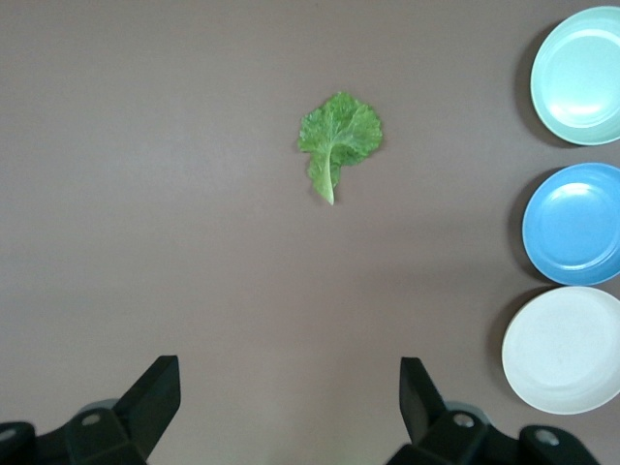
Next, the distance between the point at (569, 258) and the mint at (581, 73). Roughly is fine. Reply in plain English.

Around 292 millimeters.

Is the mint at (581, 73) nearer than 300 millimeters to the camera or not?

no

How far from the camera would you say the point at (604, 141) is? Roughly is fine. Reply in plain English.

576 millimeters.

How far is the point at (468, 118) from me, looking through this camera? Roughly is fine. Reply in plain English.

Roughly 599 millimeters.

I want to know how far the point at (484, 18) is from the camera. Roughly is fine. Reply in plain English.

It's roughly 578 millimeters from the lens.

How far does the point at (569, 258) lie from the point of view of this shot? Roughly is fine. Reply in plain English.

Its depth is about 619 millimeters.

